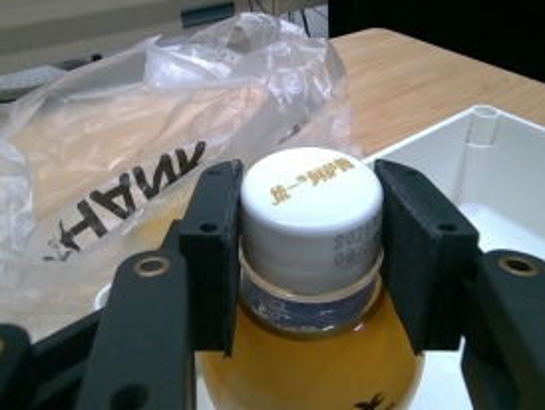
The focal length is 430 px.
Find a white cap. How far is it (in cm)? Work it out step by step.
Location: (331, 196)
Endpoints: (241, 221), (380, 221)
Size in pixels = 380 - 241 = 139 px
Real size: about 2.6 cm
Depth = focal length * real size / size in pixels = 430 * 2.6 / 139 = 8.0 cm
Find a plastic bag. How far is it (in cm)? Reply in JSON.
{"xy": [132, 116], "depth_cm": 35.1}
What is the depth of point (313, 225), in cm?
7.4
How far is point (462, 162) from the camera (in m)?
0.32
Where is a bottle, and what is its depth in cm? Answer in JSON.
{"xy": [325, 357], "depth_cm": 8.0}
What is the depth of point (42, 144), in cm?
34.2
